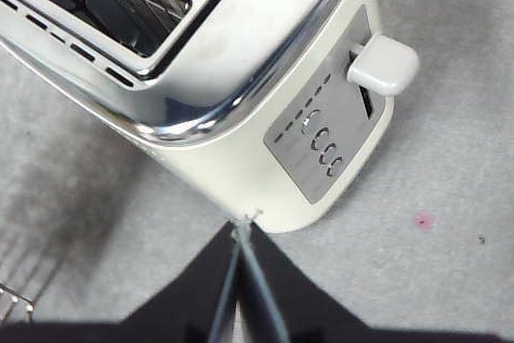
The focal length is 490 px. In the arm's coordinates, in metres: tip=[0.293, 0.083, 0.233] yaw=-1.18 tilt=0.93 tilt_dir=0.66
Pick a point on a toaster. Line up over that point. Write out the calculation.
Toaster: pixel (187, 28)
Spot straight below the gripper: (360, 338)
Error right in the image ≈ -0.041 m
Error up in the image ≈ 0.111 m
Image right, in the arm's axes = (cos(yaw), sin(yaw)) = (cos(-1.18), sin(-1.18)) = (0.381, -0.925)
Image up, in the arm's axes = (-sin(yaw), cos(yaw)) = (0.925, 0.381)
Move = error right × image right + error up × image up = -0.041 × (0.381, -0.925) + 0.111 × (0.925, 0.381) = (0.087, 0.080) m
Goal = tip + move = (0.293, 0.083) + (0.087, 0.080) = (0.380, 0.163) m
Length of the move = √(0.087² + 0.080²) = 0.118 m
Lined up to begin with (within 0.02 m)? 0.118 ≥ 0.02, so no
